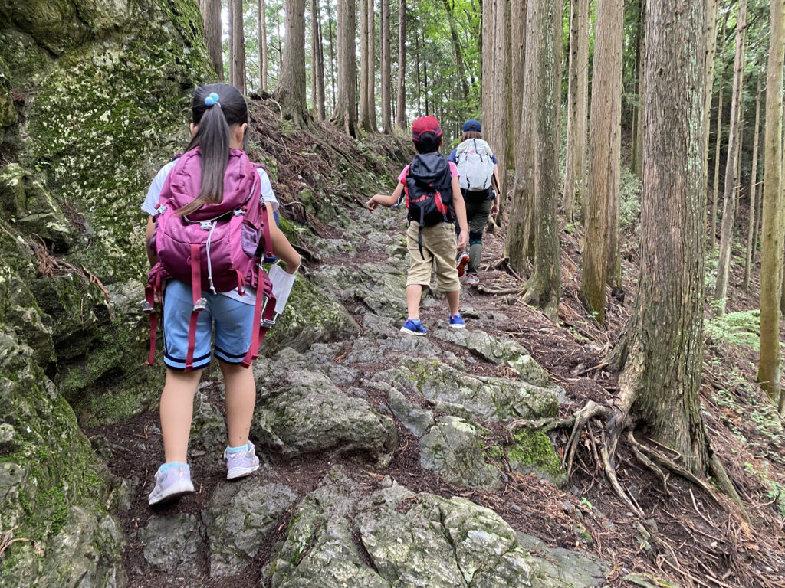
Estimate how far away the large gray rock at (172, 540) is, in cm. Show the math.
Opposite edges: (169, 514), (169, 572)
Real size: about 27.0 cm
Size in the image = 572 - 514 = 58 px
Focal length: about 490 px
Distance = focal length * real size / size in the image = 490 * 27.0 / 58 = 228.1 cm
